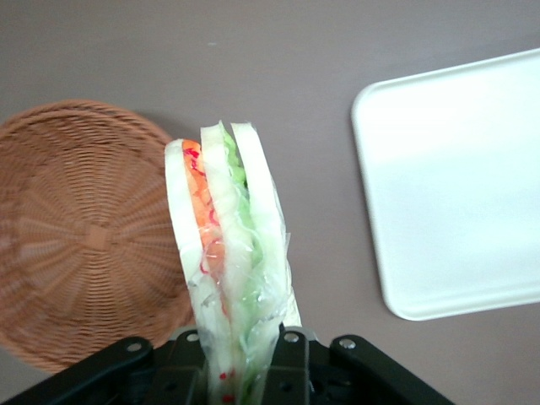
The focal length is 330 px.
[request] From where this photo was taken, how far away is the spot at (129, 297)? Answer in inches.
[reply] 14.9 inches
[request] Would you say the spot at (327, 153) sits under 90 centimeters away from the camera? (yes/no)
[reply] yes
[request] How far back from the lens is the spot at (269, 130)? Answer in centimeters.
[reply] 37.0 centimeters
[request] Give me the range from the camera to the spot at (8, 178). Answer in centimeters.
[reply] 36.3 centimeters
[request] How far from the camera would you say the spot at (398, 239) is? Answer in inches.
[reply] 14.4 inches
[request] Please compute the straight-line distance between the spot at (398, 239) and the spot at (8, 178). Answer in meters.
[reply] 0.441 meters
